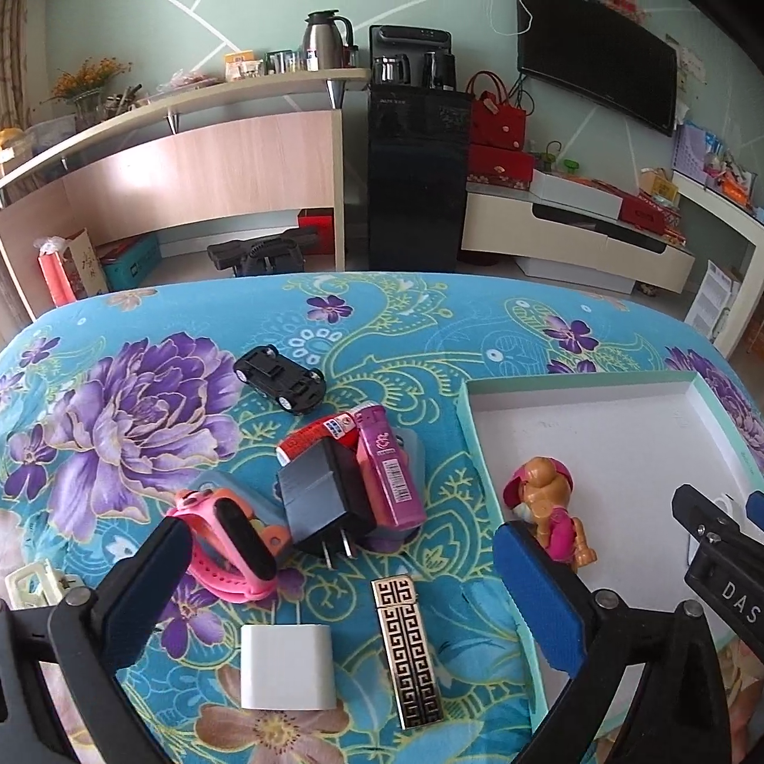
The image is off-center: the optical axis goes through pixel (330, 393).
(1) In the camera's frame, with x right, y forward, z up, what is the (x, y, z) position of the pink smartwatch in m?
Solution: -0.056, 0.155, -0.048
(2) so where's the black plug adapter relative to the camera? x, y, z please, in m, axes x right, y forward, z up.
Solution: -0.007, 0.172, -0.040
